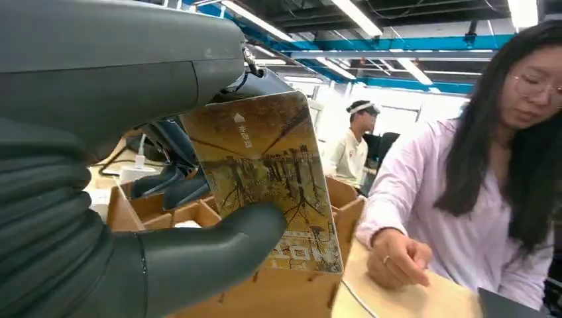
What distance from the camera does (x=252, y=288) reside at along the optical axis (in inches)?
7.73

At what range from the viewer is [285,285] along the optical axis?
21.7cm

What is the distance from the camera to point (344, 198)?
28.6 cm

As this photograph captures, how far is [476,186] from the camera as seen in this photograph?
0.563 m

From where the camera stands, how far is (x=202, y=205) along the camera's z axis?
266mm
